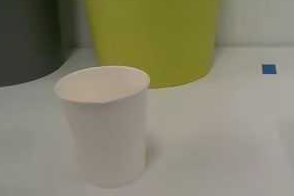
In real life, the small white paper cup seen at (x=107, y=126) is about 100 millimetres long.
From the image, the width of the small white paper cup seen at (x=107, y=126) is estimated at 59 millimetres.
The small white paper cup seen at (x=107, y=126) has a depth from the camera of 288 millimetres.
